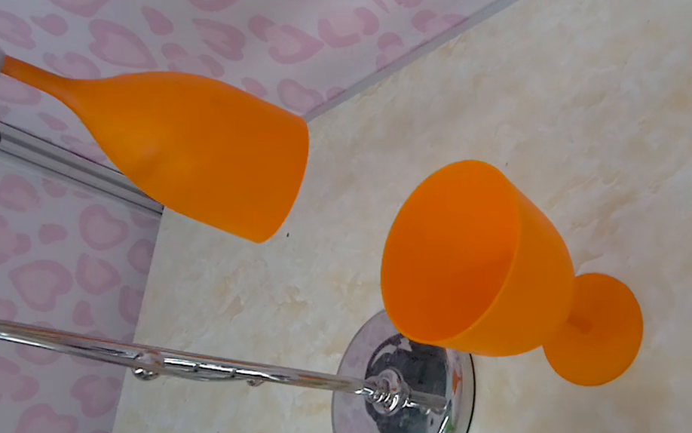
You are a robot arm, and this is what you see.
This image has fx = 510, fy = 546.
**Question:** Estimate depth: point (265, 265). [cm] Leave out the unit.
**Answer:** 66.6

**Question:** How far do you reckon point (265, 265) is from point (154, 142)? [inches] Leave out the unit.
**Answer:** 14.9

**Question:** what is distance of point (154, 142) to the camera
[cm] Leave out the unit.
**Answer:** 29.9

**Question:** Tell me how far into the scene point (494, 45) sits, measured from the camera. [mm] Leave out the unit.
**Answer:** 496

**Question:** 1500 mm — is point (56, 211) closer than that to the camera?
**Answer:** Yes.

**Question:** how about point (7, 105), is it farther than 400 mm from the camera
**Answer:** Yes.

